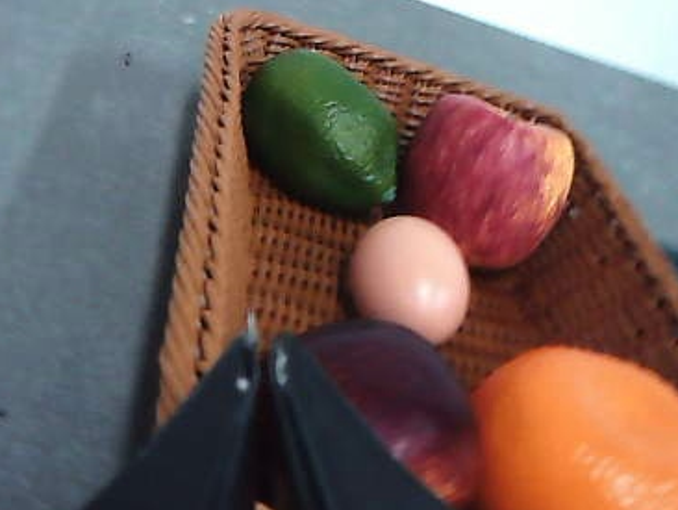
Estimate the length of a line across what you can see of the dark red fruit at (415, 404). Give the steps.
Actual span: about 4.9 cm
Endpoints: (350, 324), (474, 476)
Span in the image = sqrt((474 - 350)^2 + (476 - 324)^2) = 196 px
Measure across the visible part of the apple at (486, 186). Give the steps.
Actual span: about 7.0 cm
Endpoints: (405, 154), (561, 216)
Span in the image = sqrt((561 - 405)^2 + (216 - 154)^2) = 168 px
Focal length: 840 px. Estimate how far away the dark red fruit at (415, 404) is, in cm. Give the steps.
Depth = focal length * actual span / span in the image = 840 * 4.9 / 196 = 21.0 cm
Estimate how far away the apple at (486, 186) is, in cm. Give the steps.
Depth = focal length * actual span / span in the image = 840 * 7.0 / 168 = 35.0 cm
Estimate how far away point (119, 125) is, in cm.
40.8
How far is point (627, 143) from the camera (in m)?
0.629
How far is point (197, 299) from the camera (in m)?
0.225
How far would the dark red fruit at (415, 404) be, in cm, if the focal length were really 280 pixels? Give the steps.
Depth = focal length * actual span / span in the image = 280 * 4.9 / 196 = 7.0 cm
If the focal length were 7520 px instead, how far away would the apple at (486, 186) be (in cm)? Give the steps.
Depth = focal length * actual span / span in the image = 7520 * 7.0 / 168 = 313.3 cm
